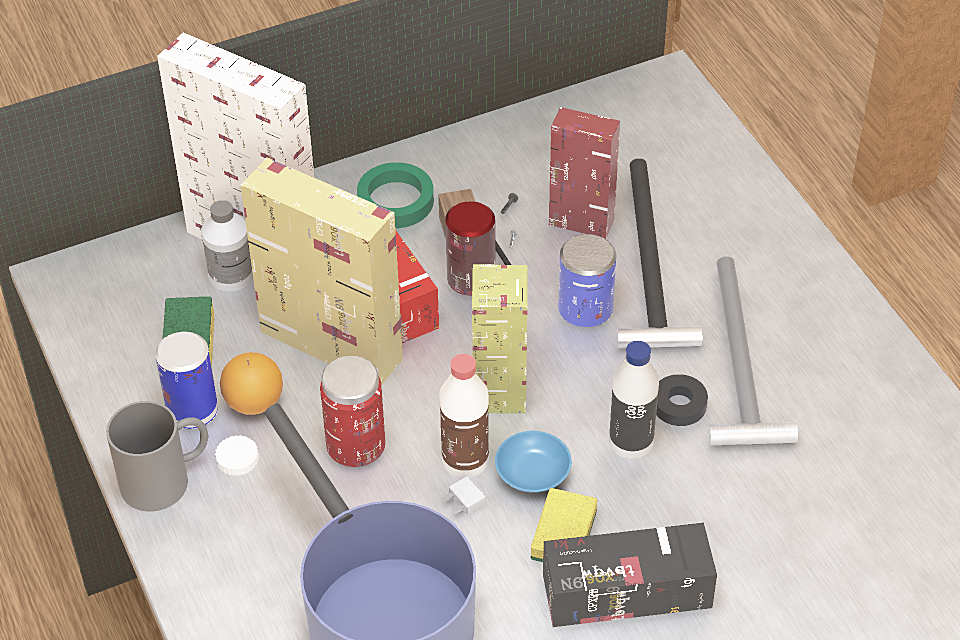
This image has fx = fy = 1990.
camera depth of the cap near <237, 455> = 8.2 feet.
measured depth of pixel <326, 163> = 9.7 feet.
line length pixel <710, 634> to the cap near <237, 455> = 2.1 feet.
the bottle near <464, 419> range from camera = 7.9 feet.
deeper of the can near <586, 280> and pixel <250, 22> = Pixel <250, 22>.
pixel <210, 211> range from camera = 8.6 feet.
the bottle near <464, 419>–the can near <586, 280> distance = 1.0 feet.
